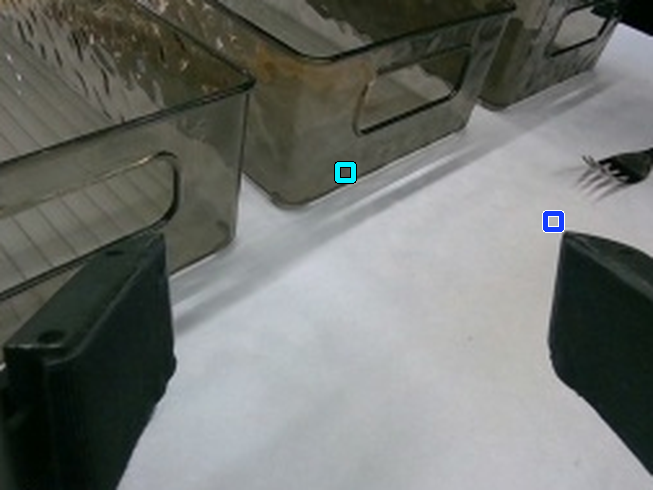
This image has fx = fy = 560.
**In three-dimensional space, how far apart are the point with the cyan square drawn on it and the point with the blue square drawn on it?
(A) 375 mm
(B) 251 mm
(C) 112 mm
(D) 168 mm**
C

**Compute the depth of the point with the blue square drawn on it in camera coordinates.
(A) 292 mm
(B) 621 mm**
A

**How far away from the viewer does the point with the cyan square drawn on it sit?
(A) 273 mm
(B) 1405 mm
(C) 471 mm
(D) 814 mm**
A

